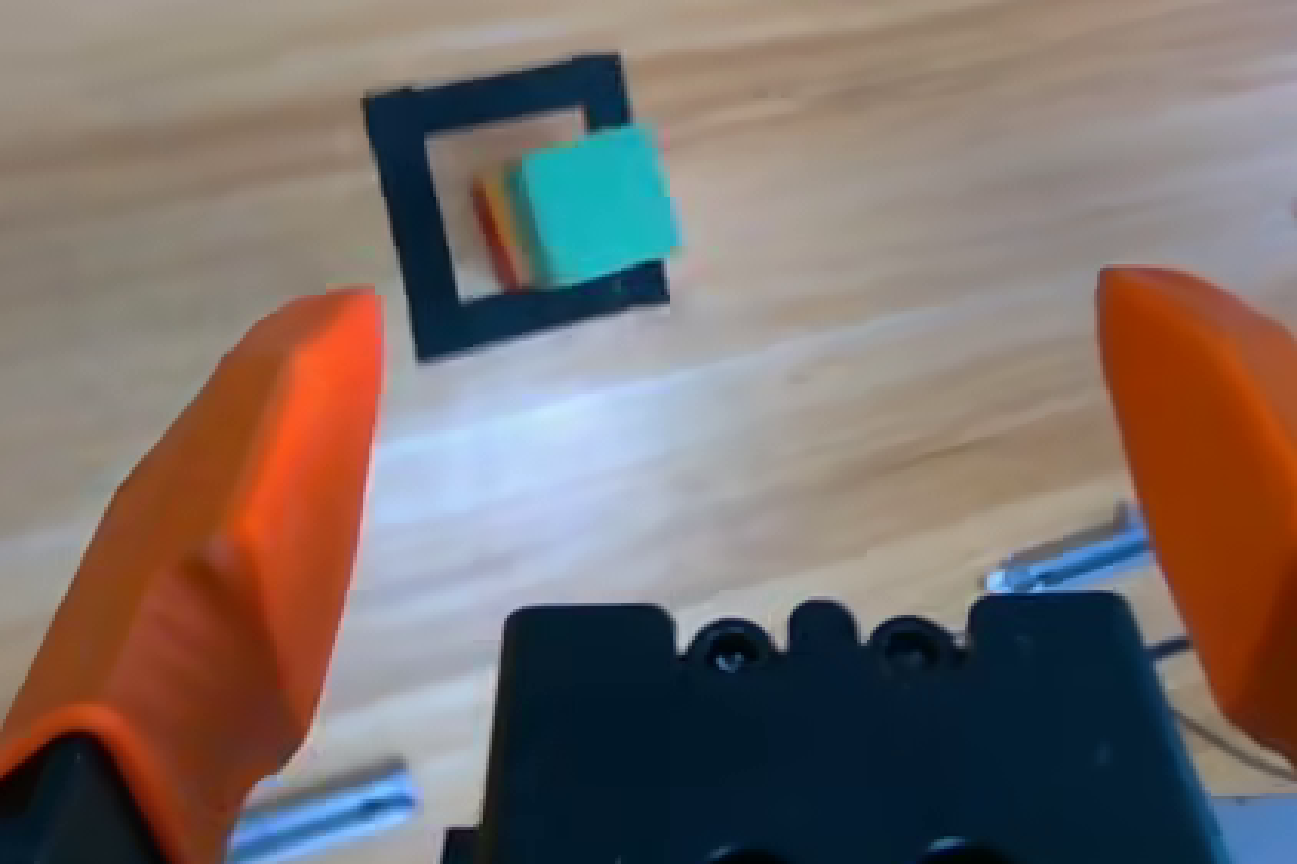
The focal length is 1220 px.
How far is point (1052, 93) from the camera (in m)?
0.535
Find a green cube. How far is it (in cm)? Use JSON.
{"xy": [591, 198], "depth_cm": 39.7}
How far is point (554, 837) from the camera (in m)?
0.066
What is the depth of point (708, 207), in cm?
48.9
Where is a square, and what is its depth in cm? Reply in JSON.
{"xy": [447, 324], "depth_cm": 45.9}
